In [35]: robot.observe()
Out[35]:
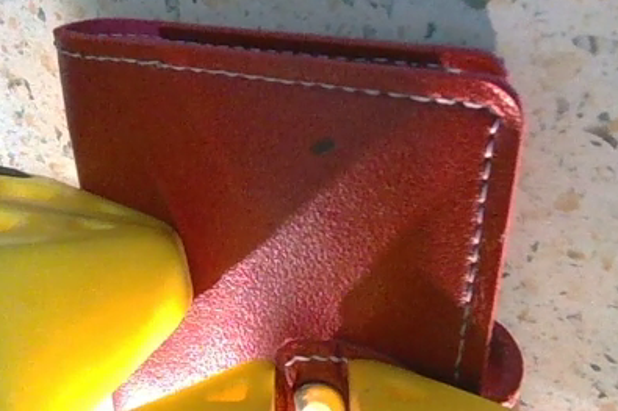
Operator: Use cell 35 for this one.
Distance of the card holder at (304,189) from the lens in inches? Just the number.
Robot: 3.3
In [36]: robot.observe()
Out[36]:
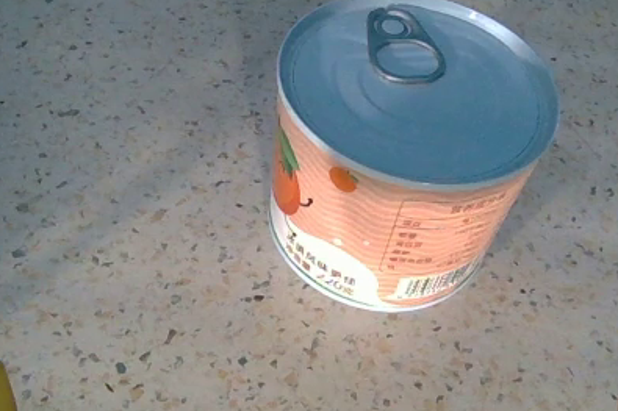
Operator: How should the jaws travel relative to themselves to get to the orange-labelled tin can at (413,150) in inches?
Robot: right: 1.0, up: 0.4, forward: 2.6
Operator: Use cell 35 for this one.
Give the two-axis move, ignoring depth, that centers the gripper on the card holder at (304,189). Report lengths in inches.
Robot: left: 0.1, up: 1.2
